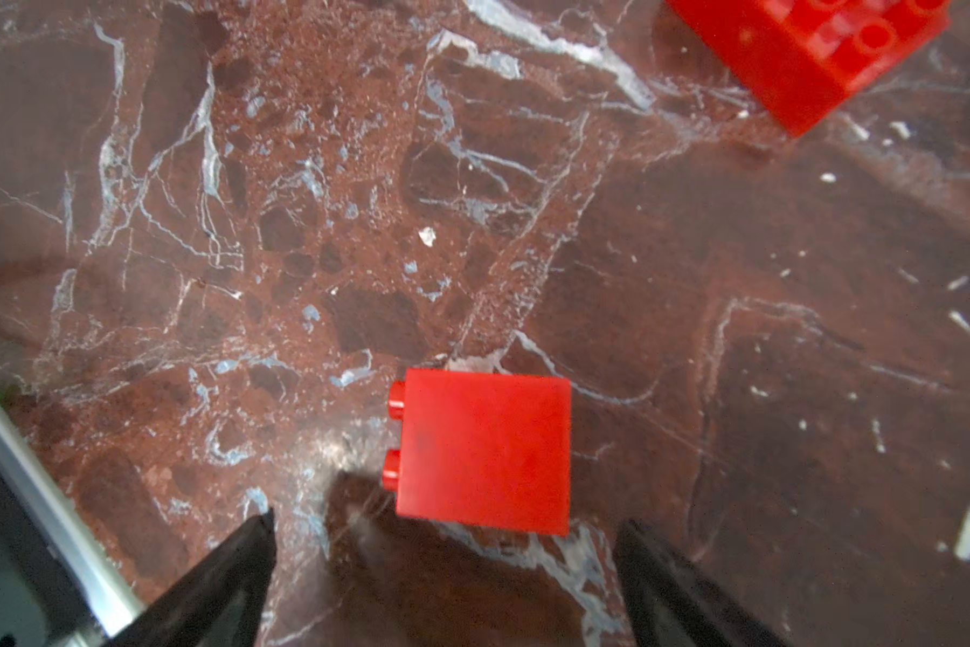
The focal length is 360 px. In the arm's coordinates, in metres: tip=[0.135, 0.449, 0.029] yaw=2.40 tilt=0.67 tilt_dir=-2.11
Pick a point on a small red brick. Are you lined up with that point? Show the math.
Small red brick: at (482, 451)
Where the gripper would land if lowered vertically: (444, 513)
Gap right in the picture ≈ 0.013 m
Gap up in the picture ≈ 0.021 m
Picture right, in the arm's axes = (cos(yaw), sin(yaw)) = (cos(2.40), sin(2.40)) = (-0.737, 0.675)
Picture up, in the arm's axes = (-sin(yaw), cos(yaw)) = (-0.675, -0.737)
Move = gap right * picture right + gap up * picture up = 0.013 * (-0.737, 0.675) + 0.021 * (-0.675, -0.737) = (-0.024, -0.007) m
New position = tip + move = (0.135, 0.449) + (-0.024, -0.007) = (0.111, 0.442) m
Distance to move = sqrt((-0.024)^2 + (-0.007)^2) = 0.025 m
Lined up (within 0.02 m)? 0.025 >= 0.02, so no
